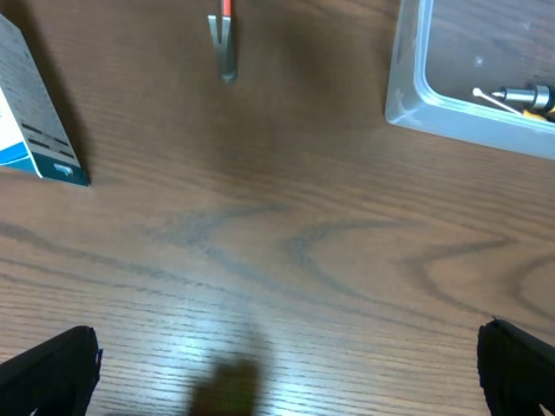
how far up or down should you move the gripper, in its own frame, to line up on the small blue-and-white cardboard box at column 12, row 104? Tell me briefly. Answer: The gripper should go 0.8 in up.
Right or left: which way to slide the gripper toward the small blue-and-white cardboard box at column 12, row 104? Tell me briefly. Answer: Left.
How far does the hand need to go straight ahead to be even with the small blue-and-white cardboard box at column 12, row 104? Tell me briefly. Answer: The small blue-and-white cardboard box at column 12, row 104: 7.3 in.
